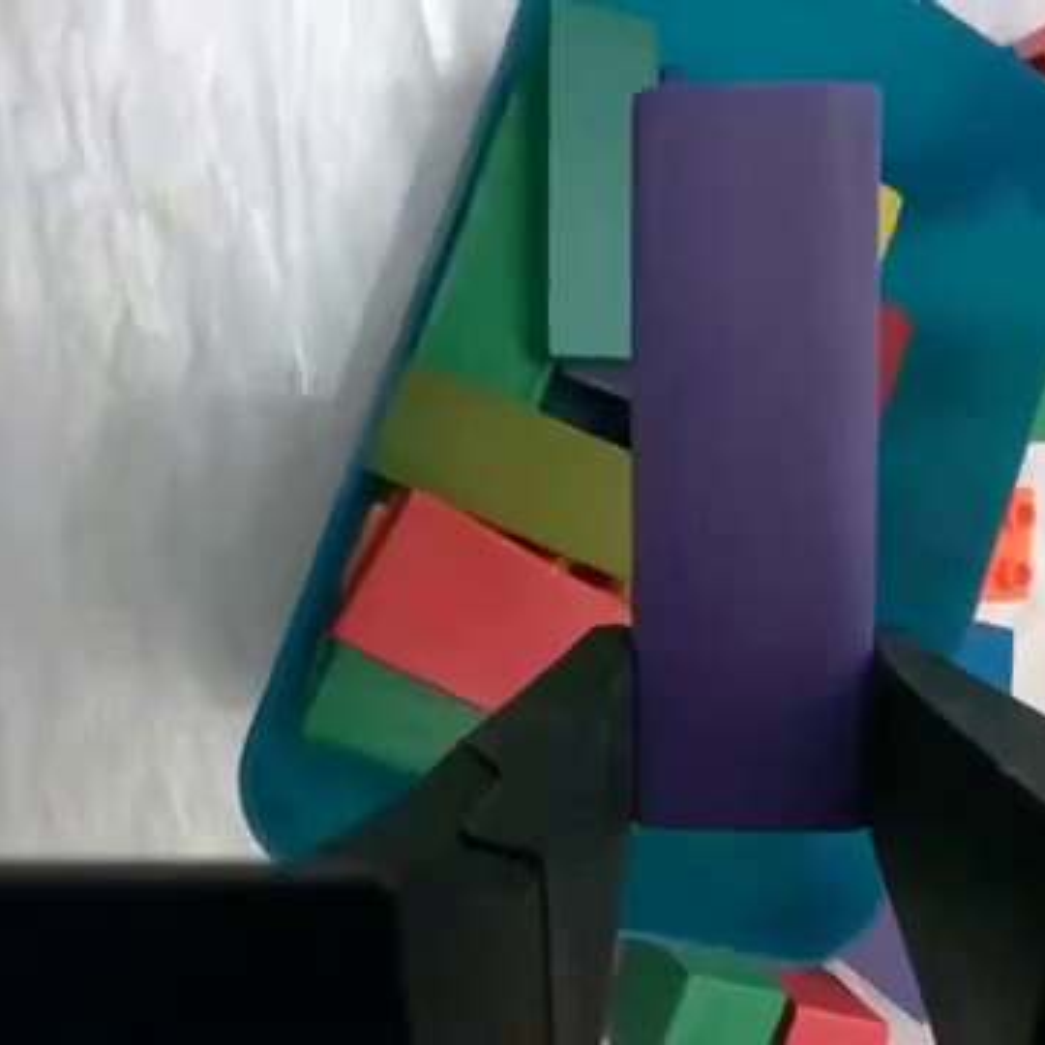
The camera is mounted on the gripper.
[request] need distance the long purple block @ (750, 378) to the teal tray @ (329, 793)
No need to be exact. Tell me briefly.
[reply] Somewhere around 0.12 m.
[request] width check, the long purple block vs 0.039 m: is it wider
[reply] No.
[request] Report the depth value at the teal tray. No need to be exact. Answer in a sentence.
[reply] I'd say 0.17 m.
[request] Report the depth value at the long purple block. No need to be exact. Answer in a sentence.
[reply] It's 0.09 m away.
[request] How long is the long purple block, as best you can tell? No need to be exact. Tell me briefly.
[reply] Probably 0.07 m.
